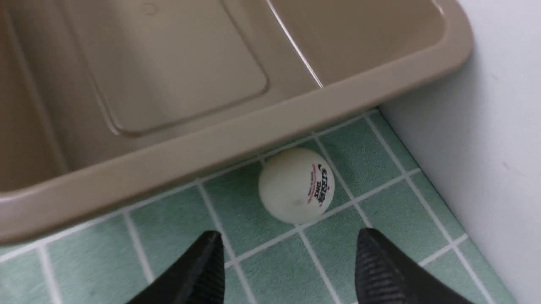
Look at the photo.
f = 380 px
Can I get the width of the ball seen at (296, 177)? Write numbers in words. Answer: four centimetres
